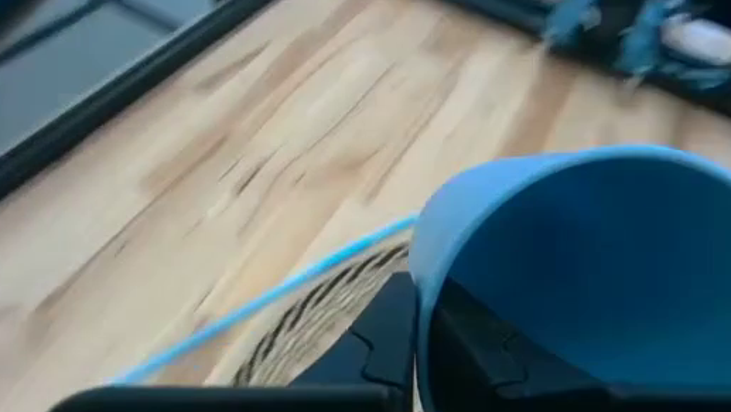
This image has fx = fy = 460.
From where this photo was taken, how far away is the spot at pixel x=400, y=163 (inches)?
About 16.9 in.
Depth of the spot at pixel x=286, y=249 from the viewer (inches)?
About 14.5 in.
Need the farther of the spot at pixel x=604, y=271 and the spot at pixel x=267, y=136 from the camera.
The spot at pixel x=267, y=136.
camera to the spot at pixel x=535, y=367 longer than camera to the spot at pixel x=0, y=213?
No.
Give an estimate of the distance between the spot at pixel x=400, y=163 and the spot at pixel x=267, y=136. I need it in inches.
About 5.0 in.
Measure the straight-line distance from the spot at pixel x=604, y=271 to the spot at pixel x=0, y=213. I need it in inches.
About 16.8 in.
How far off is the spot at pixel x=286, y=249 from the spot at pixel x=321, y=149 (inches)?
About 4.4 in.
